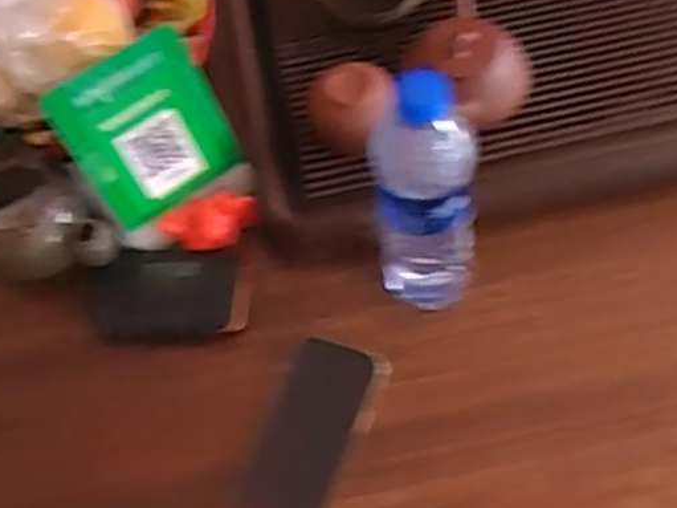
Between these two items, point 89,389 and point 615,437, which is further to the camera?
point 89,389

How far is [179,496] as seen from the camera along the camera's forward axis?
64.0 centimetres

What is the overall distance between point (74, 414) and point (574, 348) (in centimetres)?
40.5

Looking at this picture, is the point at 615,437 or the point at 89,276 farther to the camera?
the point at 89,276

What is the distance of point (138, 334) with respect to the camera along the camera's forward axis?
71.2 centimetres

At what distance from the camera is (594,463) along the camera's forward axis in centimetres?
61.0

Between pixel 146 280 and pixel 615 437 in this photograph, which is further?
pixel 146 280

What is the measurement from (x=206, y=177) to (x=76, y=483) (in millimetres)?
273

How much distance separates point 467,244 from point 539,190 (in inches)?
4.51

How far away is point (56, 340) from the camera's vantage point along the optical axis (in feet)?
2.363

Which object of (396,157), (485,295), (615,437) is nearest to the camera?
(396,157)

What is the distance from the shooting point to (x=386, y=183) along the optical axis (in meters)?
0.556

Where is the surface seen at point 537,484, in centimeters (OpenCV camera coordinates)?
(14.9, 17.2, 60.7)

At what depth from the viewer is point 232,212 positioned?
720 mm

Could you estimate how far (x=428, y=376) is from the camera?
661 millimetres

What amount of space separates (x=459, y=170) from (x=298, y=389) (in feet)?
0.718

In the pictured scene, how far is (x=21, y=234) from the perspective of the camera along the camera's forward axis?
690mm

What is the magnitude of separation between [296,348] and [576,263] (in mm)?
240

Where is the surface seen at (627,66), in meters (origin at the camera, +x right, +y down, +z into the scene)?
(0.246, -0.156, 0.727)

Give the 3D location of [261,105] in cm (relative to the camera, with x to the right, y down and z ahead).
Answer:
(-7.2, -14.1, 85.6)

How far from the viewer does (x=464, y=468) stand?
620 millimetres

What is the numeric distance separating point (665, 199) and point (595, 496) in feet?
0.860

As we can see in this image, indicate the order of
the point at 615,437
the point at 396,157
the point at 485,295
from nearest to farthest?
1. the point at 396,157
2. the point at 615,437
3. the point at 485,295
